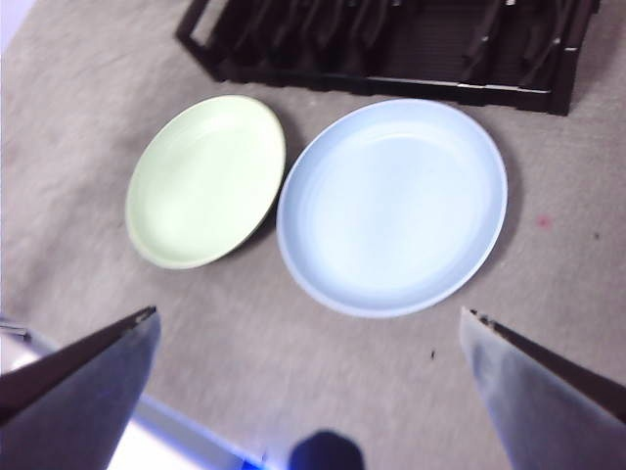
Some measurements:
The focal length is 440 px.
Input: Relative to the fingertips, is the blue plate at (x=393, y=206) or the green plate at (x=206, y=180) nearer?
Output: the blue plate
